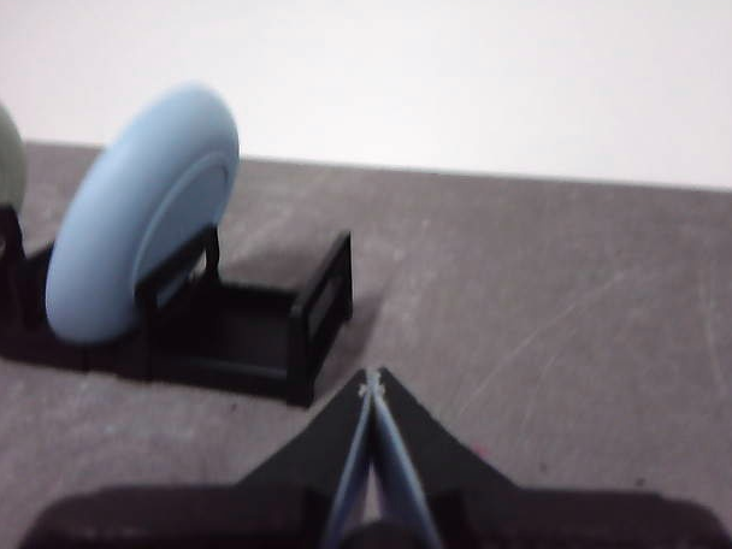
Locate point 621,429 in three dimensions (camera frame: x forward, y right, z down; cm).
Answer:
(34.1, 16.1, 9.8)

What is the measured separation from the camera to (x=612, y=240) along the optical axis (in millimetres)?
581

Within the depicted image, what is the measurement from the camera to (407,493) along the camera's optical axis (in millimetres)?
86

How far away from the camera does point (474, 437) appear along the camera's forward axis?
0.336 metres

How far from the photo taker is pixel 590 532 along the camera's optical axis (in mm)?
53

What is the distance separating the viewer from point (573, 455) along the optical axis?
0.323 meters

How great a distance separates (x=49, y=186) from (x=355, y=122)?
16.45 inches

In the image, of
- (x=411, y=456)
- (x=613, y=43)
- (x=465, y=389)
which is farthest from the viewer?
(x=613, y=43)

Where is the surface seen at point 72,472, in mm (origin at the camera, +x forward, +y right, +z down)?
(312, -167, 113)

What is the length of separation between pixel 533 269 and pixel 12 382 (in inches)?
17.36

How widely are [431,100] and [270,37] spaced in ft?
0.786

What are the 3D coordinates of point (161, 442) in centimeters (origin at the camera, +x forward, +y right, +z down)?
(33.3, -12.4, 10.3)

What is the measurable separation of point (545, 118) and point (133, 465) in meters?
0.650

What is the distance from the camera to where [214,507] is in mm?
55

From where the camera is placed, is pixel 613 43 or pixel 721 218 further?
pixel 613 43

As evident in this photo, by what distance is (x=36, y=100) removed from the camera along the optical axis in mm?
871

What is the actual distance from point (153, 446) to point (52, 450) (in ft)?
0.193

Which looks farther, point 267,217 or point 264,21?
point 264,21

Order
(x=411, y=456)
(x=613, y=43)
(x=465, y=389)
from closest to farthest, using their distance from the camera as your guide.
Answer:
(x=411, y=456)
(x=465, y=389)
(x=613, y=43)

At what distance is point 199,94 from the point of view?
340mm

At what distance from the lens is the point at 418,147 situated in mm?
787

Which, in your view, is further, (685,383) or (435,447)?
(685,383)

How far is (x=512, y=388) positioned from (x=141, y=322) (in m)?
0.256
